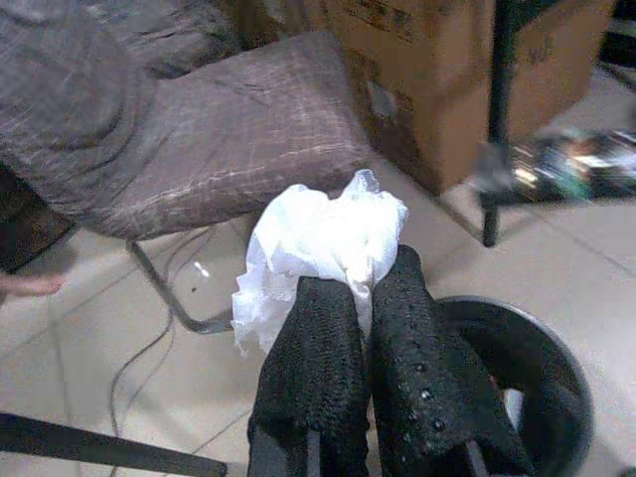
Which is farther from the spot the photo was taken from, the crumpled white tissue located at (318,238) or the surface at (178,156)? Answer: the surface at (178,156)
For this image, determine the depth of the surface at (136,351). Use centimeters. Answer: 88.1 cm
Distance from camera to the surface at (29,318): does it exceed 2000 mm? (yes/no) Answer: no
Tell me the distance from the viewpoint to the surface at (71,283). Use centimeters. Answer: 103.6 cm
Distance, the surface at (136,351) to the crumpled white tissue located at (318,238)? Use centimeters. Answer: 92.7 cm
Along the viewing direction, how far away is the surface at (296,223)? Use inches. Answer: 3.6 in
